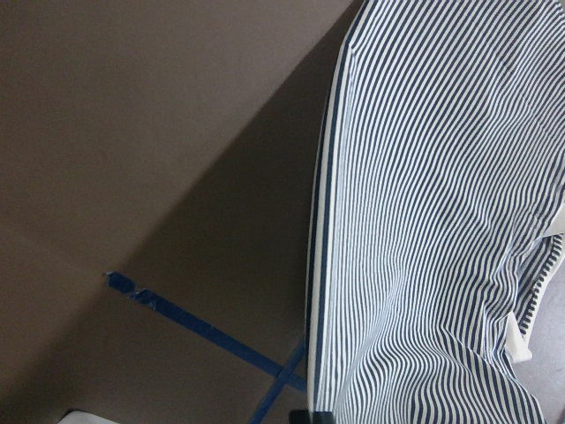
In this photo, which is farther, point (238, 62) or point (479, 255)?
point (479, 255)

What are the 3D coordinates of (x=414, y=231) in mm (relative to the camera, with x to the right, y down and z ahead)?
(110, 15, 344)

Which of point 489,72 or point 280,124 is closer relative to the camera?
point 280,124

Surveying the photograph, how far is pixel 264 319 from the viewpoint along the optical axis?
0.306m

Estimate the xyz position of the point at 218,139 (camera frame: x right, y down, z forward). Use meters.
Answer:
(-0.044, -0.051, 0.278)

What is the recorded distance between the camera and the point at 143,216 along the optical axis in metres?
0.263

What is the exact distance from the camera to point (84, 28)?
23.9cm

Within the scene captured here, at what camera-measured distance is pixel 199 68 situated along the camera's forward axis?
0.269 metres

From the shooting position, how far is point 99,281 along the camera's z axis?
0.841ft

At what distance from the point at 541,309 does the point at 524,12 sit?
30.0 cm

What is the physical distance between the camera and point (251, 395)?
309 mm

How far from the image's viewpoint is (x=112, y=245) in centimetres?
25.7

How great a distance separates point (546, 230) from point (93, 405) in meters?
0.417

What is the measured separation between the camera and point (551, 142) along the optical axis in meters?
0.399

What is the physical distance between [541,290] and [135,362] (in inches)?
15.24

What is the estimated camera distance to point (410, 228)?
34.1 cm

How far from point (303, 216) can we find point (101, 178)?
141mm

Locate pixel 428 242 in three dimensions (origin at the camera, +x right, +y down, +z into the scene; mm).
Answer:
(124, 24, 351)

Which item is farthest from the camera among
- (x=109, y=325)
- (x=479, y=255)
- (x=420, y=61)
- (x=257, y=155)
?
(x=479, y=255)

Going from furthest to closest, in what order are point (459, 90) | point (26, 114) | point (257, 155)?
point (459, 90) > point (257, 155) > point (26, 114)

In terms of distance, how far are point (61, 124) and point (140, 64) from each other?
0.060m

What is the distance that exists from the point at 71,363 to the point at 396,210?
0.256 m
